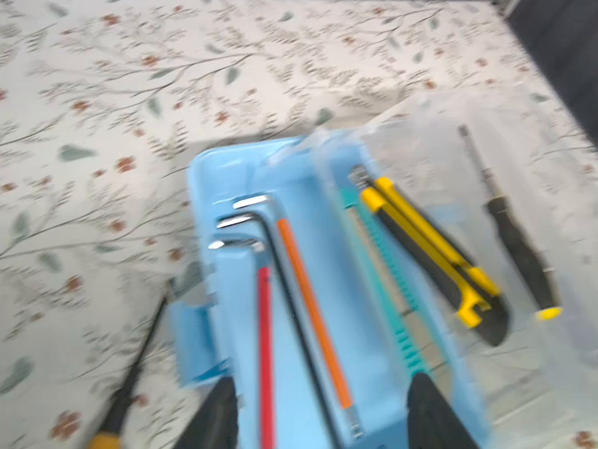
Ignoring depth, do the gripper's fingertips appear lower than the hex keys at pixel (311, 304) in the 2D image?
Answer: Yes.
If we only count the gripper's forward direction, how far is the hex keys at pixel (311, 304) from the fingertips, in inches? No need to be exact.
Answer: I'd say 7 in.
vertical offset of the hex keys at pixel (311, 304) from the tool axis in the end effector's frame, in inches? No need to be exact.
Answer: Move 6 in down.
